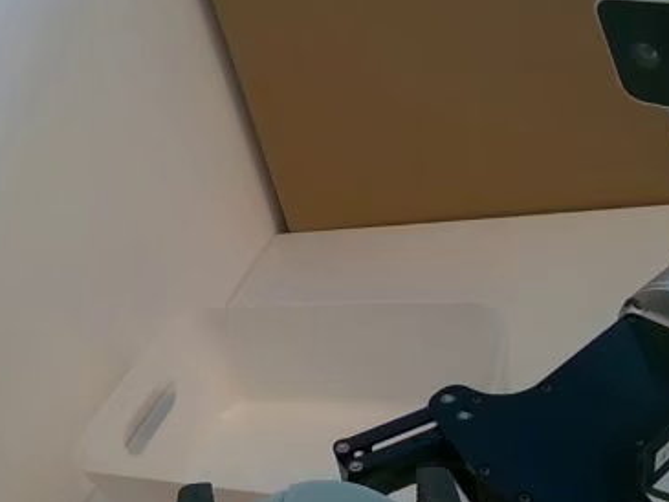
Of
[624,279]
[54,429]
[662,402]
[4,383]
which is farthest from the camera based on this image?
[624,279]

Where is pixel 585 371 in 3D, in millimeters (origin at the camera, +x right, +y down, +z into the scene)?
(91, 44, 268)

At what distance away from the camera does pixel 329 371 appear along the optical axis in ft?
2.084

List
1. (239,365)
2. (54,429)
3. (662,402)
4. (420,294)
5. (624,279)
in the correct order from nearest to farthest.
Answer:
(662,402) → (54,429) → (239,365) → (624,279) → (420,294)

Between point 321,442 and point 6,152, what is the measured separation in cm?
36.2

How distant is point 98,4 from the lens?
68.4cm

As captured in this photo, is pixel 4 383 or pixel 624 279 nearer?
pixel 4 383

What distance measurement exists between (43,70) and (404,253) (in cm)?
45.5

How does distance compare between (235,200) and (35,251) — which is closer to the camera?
(35,251)

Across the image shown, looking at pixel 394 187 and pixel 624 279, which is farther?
pixel 394 187

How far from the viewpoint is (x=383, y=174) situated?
2.966 feet

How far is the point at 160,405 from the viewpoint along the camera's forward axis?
0.617 m

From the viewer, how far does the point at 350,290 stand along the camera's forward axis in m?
0.840

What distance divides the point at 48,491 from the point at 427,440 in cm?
46.4

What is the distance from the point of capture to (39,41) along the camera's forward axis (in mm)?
616

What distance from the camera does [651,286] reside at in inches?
11.60

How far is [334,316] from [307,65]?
370 mm

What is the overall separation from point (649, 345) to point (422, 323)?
308 millimetres

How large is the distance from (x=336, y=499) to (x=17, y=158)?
1.694 ft

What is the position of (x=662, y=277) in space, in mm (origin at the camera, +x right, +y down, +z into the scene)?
(130, 11, 296)

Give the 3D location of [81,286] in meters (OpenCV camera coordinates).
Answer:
(-0.233, 0.033, 0.652)

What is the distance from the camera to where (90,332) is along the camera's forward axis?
0.659 meters

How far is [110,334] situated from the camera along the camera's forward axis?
68.6cm
